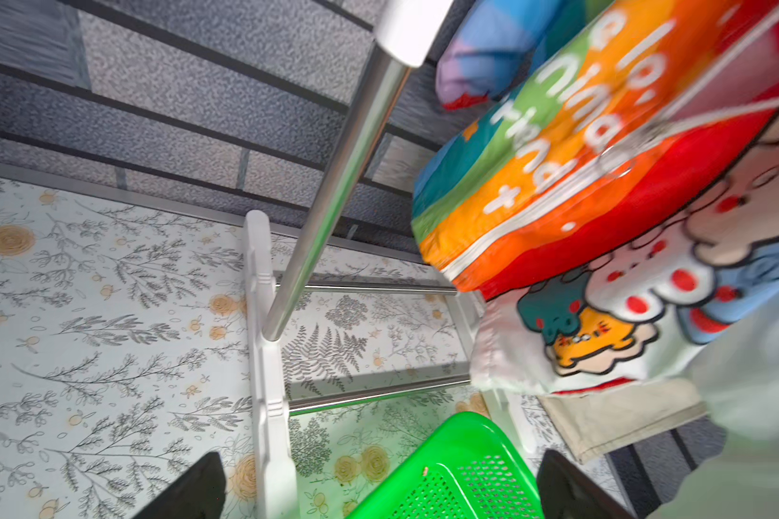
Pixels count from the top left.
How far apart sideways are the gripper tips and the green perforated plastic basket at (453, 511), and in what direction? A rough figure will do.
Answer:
4 in right
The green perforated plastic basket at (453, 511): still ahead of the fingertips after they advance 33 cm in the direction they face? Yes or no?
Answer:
no
